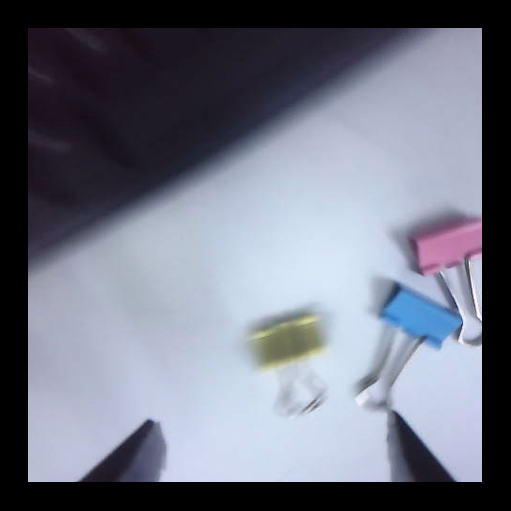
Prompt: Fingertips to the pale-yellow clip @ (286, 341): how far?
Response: around 6.5 centimeters

